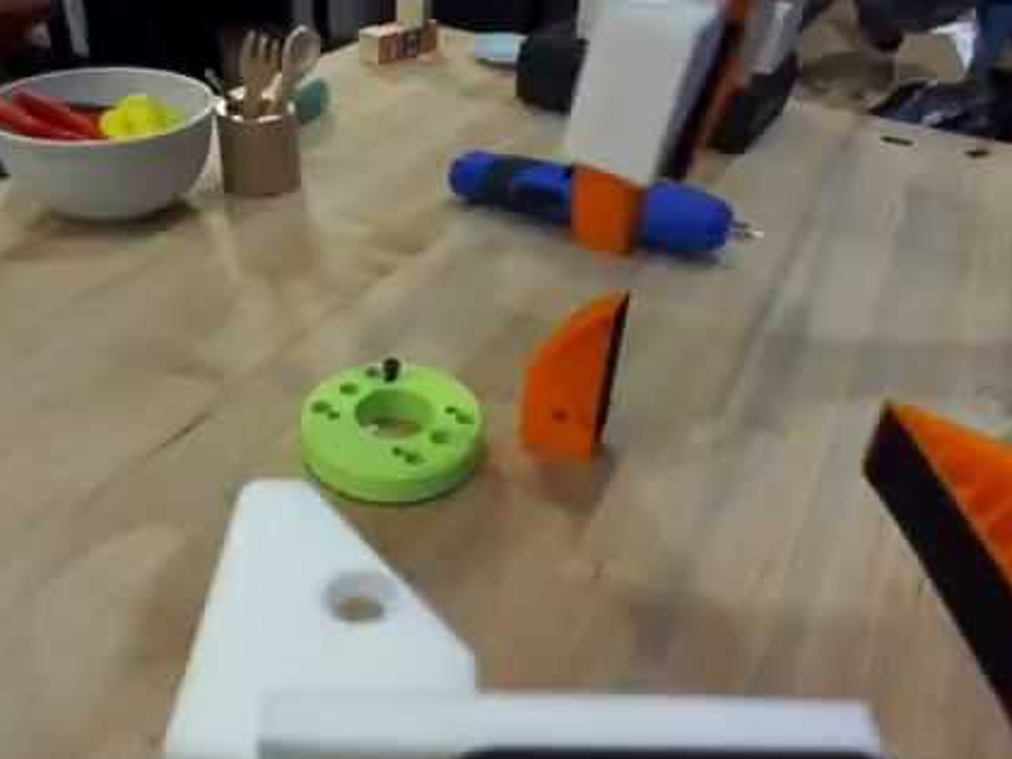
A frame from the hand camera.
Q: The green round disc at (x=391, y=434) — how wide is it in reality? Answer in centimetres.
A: Roughly 8.3 cm
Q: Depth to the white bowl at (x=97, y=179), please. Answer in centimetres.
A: Roughly 55.9 cm
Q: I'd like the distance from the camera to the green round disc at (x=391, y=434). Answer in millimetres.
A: Roughly 437 mm
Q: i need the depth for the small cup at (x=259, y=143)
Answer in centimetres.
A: Roughly 63.1 cm
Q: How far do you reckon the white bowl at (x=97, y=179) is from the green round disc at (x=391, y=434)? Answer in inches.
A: Roughly 11.0 in
